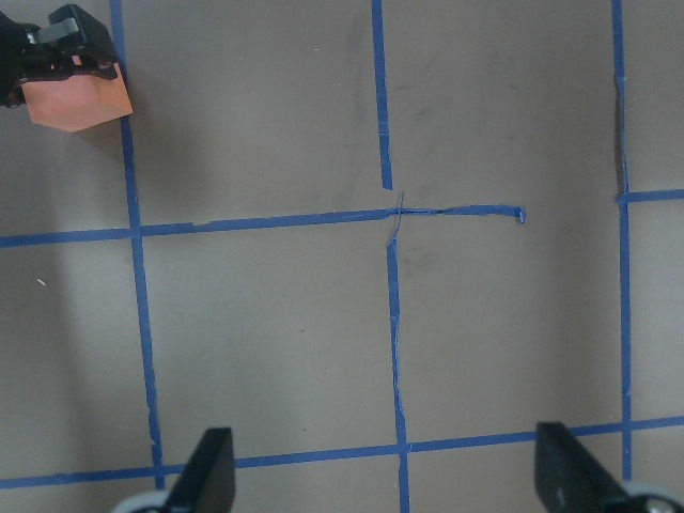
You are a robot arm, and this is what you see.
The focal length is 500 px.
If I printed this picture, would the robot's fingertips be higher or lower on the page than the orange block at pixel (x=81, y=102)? Lower
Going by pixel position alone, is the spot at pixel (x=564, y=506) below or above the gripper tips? Below
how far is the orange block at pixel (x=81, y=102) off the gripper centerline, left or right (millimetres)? Left 228 millimetres
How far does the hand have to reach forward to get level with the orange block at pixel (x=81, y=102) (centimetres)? ~25.8 centimetres
